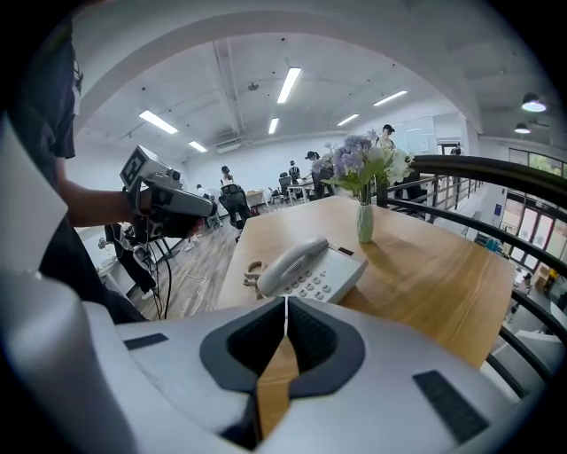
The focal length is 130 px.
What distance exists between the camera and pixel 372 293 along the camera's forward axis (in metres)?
0.236

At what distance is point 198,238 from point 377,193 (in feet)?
14.535

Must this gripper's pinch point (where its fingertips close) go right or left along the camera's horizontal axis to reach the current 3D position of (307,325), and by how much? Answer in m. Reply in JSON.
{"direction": "right", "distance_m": 0.021}

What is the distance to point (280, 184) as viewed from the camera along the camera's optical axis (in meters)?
5.114

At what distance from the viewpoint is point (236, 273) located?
419 millimetres

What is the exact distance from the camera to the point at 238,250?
579mm

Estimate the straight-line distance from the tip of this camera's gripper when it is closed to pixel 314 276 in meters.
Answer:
0.178

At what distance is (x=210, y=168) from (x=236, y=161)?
1106mm

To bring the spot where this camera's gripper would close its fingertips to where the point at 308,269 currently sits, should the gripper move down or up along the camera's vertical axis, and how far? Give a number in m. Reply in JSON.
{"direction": "down", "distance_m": 0.033}

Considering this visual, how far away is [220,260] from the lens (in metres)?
2.173

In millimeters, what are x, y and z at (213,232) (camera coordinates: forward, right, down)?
(3926, -2295, 79)

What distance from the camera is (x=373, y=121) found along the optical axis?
3.706m

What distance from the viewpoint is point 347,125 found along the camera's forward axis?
4678 millimetres

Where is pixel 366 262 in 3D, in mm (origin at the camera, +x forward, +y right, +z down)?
(239, 159, 63)

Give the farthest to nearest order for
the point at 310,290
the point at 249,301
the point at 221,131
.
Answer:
the point at 221,131 → the point at 249,301 → the point at 310,290

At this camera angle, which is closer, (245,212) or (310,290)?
(310,290)

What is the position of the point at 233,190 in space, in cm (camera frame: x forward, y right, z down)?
(216.3, -89.9, -68.7)

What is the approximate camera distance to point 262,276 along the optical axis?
300 millimetres

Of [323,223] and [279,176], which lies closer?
[323,223]

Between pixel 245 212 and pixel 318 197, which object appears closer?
pixel 245 212

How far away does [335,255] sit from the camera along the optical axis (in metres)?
0.284

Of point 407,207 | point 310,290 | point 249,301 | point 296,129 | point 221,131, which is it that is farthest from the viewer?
point 296,129

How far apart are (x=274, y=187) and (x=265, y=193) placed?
17.24 inches

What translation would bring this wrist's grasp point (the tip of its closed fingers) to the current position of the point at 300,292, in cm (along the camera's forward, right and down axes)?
(14.0, 3.6, 6.7)

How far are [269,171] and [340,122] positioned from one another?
3571 millimetres

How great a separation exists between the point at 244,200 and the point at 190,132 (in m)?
3.494

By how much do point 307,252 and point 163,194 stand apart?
0.287 meters
